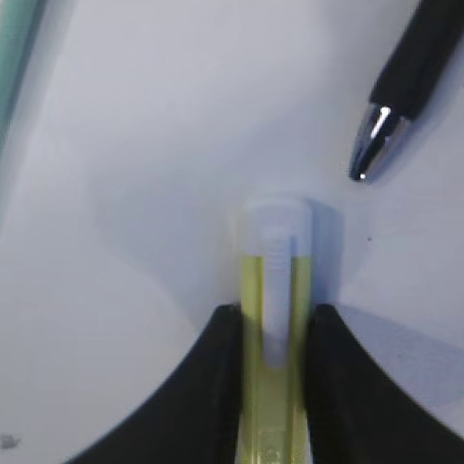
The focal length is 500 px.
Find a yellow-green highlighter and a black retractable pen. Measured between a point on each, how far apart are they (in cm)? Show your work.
Yellow-green highlighter: at (276, 223), depth ≈ 10.8 cm
Black retractable pen: at (405, 85), depth ≈ 9.7 cm
Difference across the image ≈ 3.7 cm
Depth difference = 10.8 − 9.7 = 1.1 cm
Distance = √(difference across the image² + depth difference²) = √(3.7² + 1.1²) = 3.9 cm
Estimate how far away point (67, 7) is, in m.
0.11
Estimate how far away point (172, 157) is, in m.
0.11
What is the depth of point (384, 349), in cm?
11.6
